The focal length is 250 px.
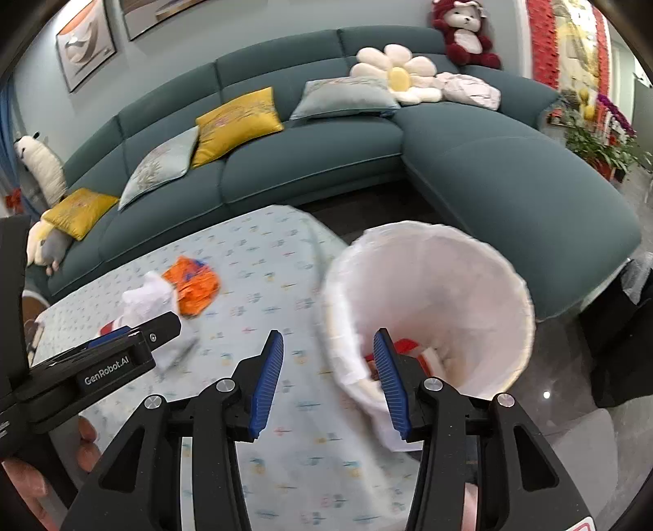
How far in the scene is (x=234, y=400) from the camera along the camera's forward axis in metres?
0.074

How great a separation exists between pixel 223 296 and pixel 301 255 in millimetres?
134

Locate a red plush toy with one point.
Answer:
[464, 36]

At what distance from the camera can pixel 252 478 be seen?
18.9cm

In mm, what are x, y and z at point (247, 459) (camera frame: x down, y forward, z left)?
(193, 203, 84)

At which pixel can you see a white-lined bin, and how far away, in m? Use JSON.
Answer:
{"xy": [441, 286], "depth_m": 0.385}

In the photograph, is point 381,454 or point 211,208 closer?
point 381,454

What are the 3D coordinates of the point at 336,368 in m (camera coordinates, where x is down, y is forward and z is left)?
(0.089, 0.231, -0.008)

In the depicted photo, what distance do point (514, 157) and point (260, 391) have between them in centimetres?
80.6

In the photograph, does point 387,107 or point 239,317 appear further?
point 387,107

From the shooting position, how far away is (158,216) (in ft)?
2.650

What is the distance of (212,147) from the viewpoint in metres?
0.900

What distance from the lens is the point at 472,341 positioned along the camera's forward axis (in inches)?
13.85

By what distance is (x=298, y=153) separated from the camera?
2.654 feet

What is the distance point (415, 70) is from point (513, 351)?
145.0 cm

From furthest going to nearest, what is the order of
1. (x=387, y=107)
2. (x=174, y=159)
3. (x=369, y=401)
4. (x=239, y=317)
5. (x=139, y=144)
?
(x=139, y=144)
(x=174, y=159)
(x=387, y=107)
(x=239, y=317)
(x=369, y=401)

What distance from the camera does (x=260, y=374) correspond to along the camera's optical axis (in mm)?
87

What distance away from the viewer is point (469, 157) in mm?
565

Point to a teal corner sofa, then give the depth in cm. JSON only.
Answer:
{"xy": [490, 171], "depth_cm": 50.6}

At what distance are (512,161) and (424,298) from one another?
19.78 inches
